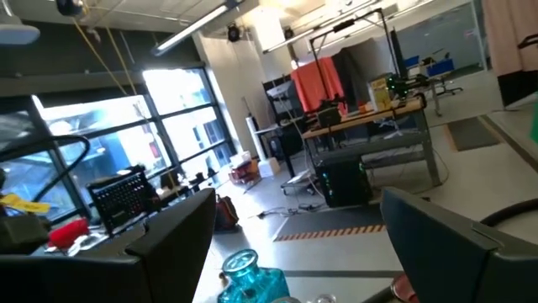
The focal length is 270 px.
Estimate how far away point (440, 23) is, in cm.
465.2
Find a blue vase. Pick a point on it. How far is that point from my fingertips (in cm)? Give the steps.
Where the fingertips would meet: at (301, 197), depth ≈ 10.9 cm
Blue vase: at (258, 285), depth ≈ 32.1 cm
Forward = object depth − fingertip depth = 32.1 − 10.9 = 21.2 cm
Right of the fingertips ≈ -3.0 cm
Down from the fingertips ≈ 14.1 cm
Total distance = √(forward² + right² + down²) = √(21.2² + (-3.0)² + 14.1²) = 25.6 cm
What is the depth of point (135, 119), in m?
4.24
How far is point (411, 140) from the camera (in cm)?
270.3
